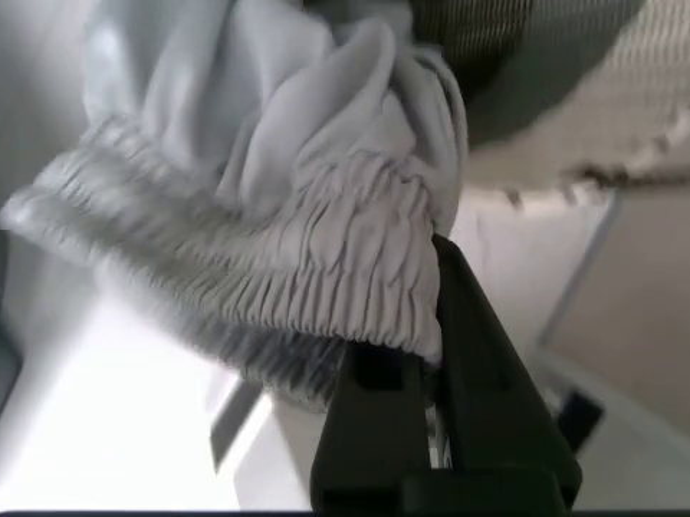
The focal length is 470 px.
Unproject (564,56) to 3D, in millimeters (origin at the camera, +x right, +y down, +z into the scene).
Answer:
(225, -208, 460)

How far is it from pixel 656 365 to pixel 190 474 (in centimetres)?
83.2

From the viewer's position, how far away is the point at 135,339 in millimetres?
682

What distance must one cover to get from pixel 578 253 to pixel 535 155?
0.721 meters

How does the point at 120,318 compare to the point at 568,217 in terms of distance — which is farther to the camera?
the point at 568,217

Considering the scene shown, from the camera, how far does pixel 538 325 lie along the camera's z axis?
38.86 inches

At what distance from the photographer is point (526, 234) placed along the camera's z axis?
89.0 centimetres

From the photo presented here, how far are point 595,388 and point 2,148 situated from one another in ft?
3.217

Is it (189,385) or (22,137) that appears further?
(189,385)

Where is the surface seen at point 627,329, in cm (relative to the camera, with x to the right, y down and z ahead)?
(53.2, 13.4, 83.8)

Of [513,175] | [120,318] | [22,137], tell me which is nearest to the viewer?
[513,175]

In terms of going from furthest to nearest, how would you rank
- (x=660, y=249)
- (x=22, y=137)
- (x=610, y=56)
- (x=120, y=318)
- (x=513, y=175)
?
(x=660, y=249) → (x=120, y=318) → (x=22, y=137) → (x=610, y=56) → (x=513, y=175)

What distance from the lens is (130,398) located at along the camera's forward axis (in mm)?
708

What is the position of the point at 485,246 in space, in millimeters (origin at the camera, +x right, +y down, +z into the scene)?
(262, -23, 857)

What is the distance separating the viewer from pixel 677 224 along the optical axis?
817 mm

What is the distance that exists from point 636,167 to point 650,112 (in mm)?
73

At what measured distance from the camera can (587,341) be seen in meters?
0.894

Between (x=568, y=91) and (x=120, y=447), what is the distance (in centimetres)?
78.3

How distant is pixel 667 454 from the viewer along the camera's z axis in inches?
33.61

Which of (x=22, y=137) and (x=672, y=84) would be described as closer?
(x=672, y=84)

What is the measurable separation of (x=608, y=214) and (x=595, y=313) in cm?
21.2

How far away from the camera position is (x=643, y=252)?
0.853 metres

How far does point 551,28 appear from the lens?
1.665ft
